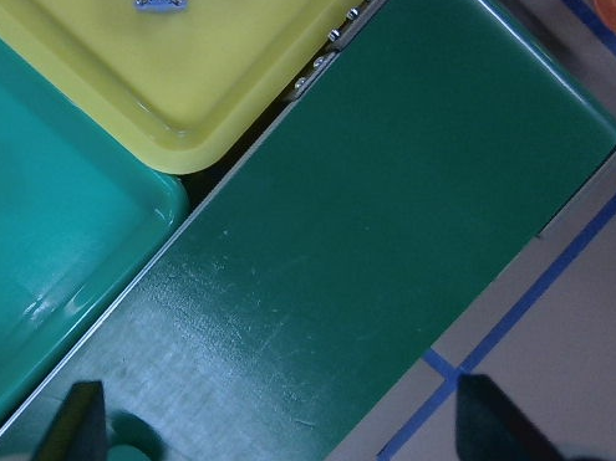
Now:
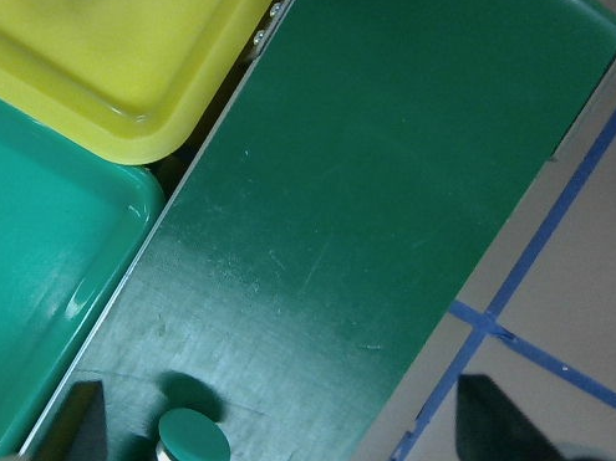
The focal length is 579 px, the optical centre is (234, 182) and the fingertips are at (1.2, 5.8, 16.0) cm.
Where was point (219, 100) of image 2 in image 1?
[253, 131]
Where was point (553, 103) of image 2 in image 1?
[546, 187]
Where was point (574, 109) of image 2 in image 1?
[564, 197]
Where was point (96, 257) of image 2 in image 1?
[113, 253]
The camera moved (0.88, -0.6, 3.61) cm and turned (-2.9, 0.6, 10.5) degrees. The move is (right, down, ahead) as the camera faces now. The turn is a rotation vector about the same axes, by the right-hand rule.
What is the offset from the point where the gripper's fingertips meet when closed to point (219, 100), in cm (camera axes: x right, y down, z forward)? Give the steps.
Match in image 1: (253, 131)
Lens distortion: small
Without the rotation = (253, 131) rotated by (2.9, -0.6, -10.5) degrees = (235, 99)
Parallax in x = 235 - 219 = 16 px
Pixels from centre = 235 - 234 = 1 px
Depth = (focal length * move right - pixels from centre * move ahead) / parallax = (579 * 0.88 - 1 * 3.61) / 16 = (509.52 - 3.61) / 16 = 505.91 / 16 = 31.6 cm
Right of the camera = (x - centre x) * depth / focal length = (219 - 234) * 31.6 / 579 = -0.8 cm
Down from the camera = (y - centre y) * depth / focal length = (100 - 182) * 31.6 / 579 = -4.5 cm
Offset = (right, down, depth) - fingertips = (-0.8, -4.5, 31.6) - (1.2, 5.8, 16.0) = (-2.0, -10.3, 15.6) cm
Is that point where the fingertips would close? no
